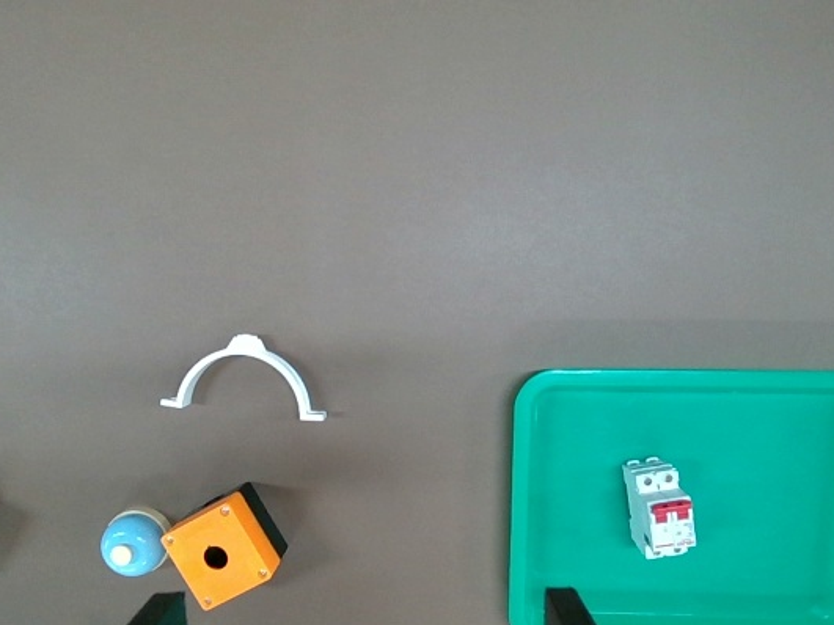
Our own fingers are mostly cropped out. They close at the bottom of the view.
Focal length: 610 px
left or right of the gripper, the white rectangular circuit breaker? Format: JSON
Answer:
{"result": "right"}
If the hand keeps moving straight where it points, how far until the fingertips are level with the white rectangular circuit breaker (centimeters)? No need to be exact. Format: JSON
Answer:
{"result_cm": 32}
